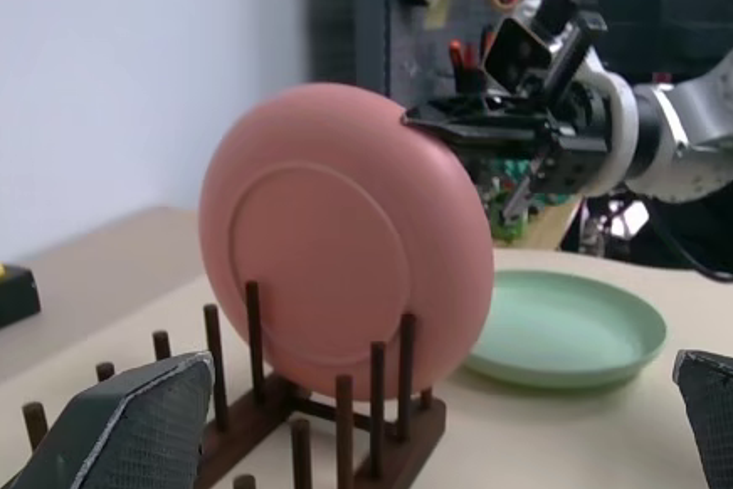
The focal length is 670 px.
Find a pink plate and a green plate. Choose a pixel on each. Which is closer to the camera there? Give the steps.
Pink plate: pixel (333, 205), depth ≈ 30.9 cm
Green plate: pixel (560, 331), depth ≈ 51.1 cm
Compare the depths: 30.9 < 51.1
Closer to the camera: pink plate
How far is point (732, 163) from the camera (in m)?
0.363
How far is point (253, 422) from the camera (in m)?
0.366
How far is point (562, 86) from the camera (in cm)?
33.7
